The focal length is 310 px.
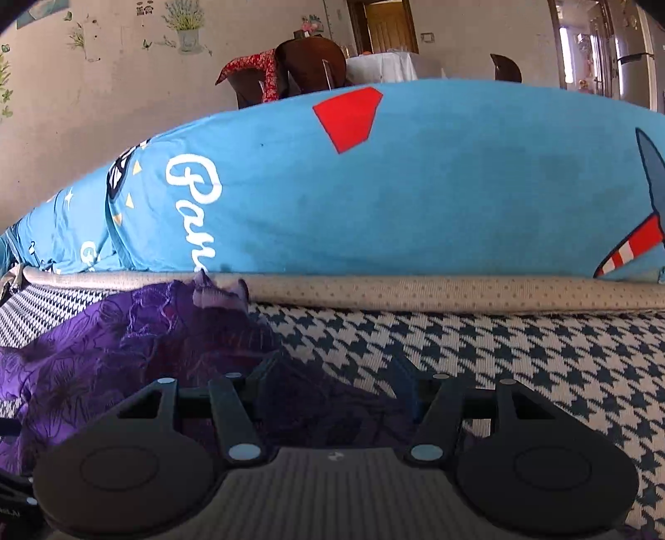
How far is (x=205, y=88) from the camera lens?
1.38 meters

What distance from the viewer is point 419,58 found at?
1379 mm

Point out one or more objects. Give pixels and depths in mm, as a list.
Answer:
- houndstooth cushion (519, 353): 170 mm

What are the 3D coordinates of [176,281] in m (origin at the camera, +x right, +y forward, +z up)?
(-0.154, 0.273, 0.006)

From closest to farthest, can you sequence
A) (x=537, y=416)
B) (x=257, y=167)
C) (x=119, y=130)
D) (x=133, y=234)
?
(x=537, y=416)
(x=257, y=167)
(x=133, y=234)
(x=119, y=130)

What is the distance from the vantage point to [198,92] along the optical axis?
4.430 ft

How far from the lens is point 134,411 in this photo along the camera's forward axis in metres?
0.07

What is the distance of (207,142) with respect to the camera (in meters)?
0.27

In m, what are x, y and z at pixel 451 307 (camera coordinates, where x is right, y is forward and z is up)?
(0.085, 0.214, -0.014)

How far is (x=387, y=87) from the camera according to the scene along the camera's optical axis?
0.21 meters

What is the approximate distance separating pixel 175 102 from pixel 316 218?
1598 mm

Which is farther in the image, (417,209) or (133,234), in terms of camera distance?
(133,234)

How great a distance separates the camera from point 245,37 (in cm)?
146.4

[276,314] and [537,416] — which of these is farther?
[276,314]

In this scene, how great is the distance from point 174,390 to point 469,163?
8.95 inches

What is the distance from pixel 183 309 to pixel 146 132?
147.4cm

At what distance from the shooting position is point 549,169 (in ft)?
0.59

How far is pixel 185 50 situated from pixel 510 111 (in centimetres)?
183.4
